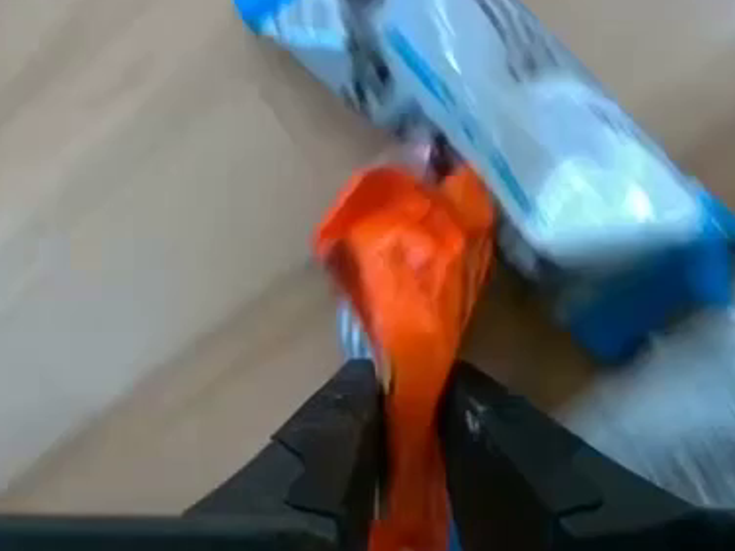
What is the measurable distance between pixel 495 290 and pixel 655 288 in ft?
0.093

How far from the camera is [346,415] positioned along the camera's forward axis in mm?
81

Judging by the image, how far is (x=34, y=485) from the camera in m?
0.143

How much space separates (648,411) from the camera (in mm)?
101

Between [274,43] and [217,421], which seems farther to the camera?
[217,421]

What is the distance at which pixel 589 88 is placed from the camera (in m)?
0.096

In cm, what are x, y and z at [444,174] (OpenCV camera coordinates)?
(1.2, -1.6, 10.0)

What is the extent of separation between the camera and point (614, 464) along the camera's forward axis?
70mm

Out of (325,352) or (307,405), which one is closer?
(307,405)

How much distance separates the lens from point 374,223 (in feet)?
0.330

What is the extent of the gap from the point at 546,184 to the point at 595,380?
0.130 ft

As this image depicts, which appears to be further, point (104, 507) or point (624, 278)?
point (104, 507)

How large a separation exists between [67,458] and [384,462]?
0.274ft

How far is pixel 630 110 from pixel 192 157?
7.8 centimetres

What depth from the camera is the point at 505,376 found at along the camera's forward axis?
122 mm

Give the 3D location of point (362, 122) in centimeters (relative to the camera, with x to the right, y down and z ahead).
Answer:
(-0.1, -2.7, 11.3)

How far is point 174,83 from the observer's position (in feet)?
0.376

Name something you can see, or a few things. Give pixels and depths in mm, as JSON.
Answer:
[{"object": "silvery blue-white candy", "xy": [509, 122], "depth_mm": 95}, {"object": "orange-red wrapped candy", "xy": [407, 288], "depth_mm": 96}]
